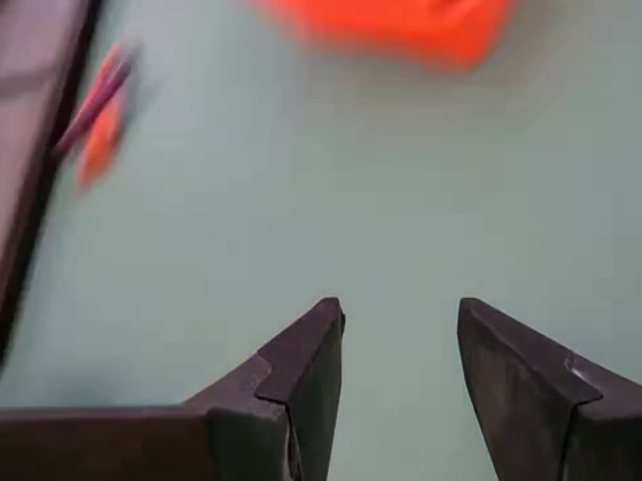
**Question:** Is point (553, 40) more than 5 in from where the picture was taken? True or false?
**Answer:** true

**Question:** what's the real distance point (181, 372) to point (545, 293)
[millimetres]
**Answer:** 208 mm

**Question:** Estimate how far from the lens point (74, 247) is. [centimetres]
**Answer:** 34.9 cm

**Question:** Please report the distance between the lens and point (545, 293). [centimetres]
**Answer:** 18.1 cm

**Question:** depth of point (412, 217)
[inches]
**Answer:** 8.7 in

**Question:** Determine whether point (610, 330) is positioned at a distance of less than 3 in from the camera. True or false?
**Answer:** false

